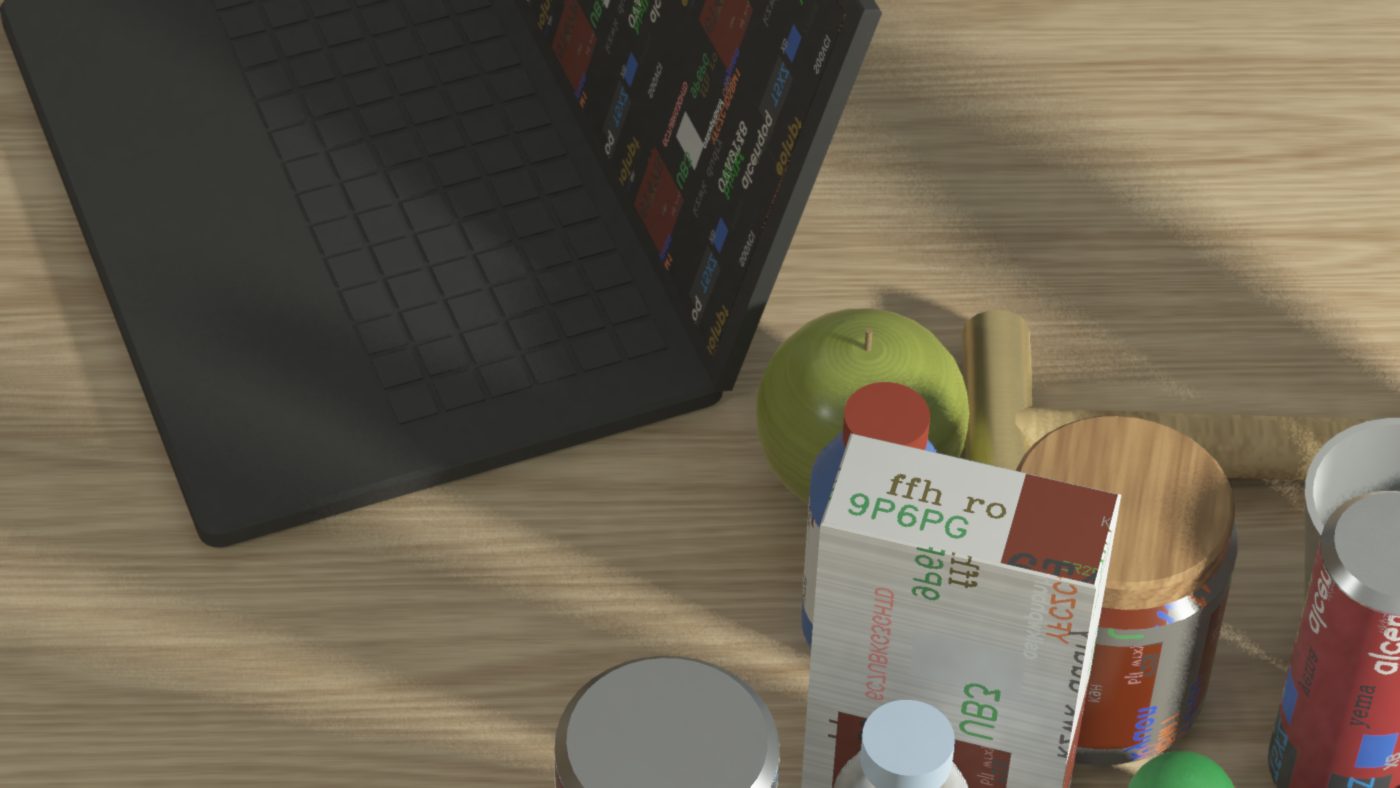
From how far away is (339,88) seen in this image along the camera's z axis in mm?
1491

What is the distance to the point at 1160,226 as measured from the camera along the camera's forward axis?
146.7 centimetres

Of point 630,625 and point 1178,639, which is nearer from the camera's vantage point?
point 1178,639

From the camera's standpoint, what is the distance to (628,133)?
4.720ft

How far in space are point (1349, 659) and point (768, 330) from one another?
0.317 metres

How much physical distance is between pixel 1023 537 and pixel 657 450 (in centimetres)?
27.5

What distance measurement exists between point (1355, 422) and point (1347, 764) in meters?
0.174

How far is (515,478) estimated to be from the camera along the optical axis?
1373 mm

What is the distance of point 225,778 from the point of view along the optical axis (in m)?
1.281

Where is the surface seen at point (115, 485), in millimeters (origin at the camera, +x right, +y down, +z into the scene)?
(-225, 35, 1367)

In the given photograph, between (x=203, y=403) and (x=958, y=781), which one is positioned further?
(x=203, y=403)

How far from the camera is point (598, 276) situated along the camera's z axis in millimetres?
1425

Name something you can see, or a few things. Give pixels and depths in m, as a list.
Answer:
- laptop (428, 220): 1.443 m

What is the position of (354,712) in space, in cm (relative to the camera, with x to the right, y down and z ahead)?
(-12.7, 11.7, 130.0)

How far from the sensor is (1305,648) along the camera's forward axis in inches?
48.14

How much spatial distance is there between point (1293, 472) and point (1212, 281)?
4.48 inches

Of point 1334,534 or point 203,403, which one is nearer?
point 1334,534

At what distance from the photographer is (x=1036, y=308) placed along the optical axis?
4.711 ft
